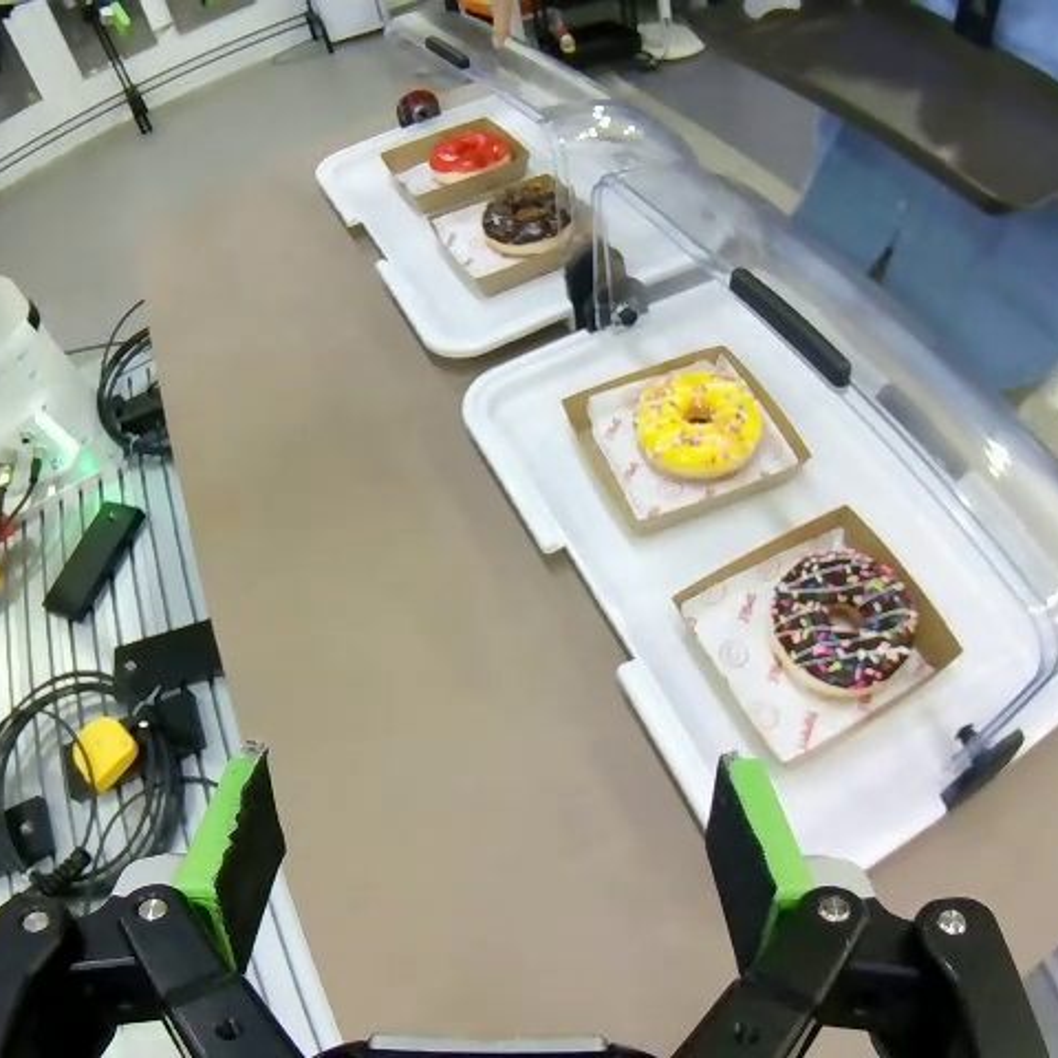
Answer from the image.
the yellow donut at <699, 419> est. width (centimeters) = 9.2
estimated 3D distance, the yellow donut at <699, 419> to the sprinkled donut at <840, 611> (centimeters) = 18.9
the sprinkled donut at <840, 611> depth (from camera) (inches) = 17.2
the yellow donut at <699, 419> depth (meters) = 0.561
